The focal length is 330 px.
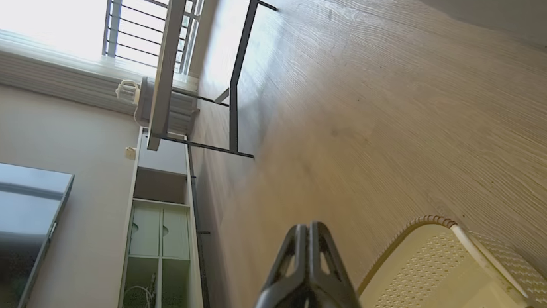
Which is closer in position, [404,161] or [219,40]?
[404,161]

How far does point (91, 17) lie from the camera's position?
3.32 metres

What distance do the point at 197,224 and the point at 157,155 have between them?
0.58m

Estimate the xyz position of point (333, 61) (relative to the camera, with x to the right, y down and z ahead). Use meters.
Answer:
(0.192, -0.289, 1.046)

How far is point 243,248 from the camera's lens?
1.49m

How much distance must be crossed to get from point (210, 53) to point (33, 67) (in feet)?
5.18

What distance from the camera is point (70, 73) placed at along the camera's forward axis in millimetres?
3253

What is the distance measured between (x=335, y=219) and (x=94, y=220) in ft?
6.13

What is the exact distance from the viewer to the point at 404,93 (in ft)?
2.33

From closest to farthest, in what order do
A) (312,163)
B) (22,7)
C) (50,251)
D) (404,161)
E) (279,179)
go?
(404,161) < (312,163) < (279,179) < (50,251) < (22,7)

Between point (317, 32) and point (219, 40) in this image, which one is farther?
point (219, 40)

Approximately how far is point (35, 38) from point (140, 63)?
91.1 cm

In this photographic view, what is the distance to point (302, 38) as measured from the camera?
1.32 meters

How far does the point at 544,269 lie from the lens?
383 mm

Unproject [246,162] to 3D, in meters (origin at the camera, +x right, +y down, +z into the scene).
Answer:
(-0.131, 0.046, 1.688)

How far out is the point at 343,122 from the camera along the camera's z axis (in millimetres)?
923

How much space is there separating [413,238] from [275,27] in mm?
1442

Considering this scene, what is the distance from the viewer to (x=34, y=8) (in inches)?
124.93

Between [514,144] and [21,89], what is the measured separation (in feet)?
12.79

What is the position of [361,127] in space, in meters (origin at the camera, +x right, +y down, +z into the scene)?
(0.227, -0.068, 0.836)

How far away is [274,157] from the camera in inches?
53.21

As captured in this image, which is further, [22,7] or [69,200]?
[22,7]

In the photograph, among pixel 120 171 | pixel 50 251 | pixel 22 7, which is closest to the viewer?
pixel 50 251
